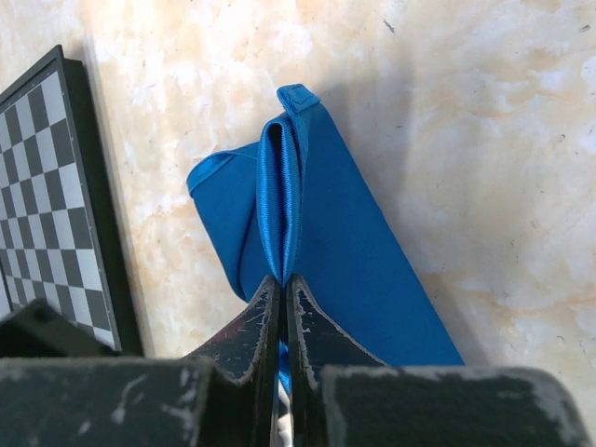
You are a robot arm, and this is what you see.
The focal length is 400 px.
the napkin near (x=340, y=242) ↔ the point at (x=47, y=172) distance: 12.2 inches
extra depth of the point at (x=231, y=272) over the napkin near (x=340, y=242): 2.3 inches
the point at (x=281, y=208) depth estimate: 5.2 inches
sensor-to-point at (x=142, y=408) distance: 1.2 inches
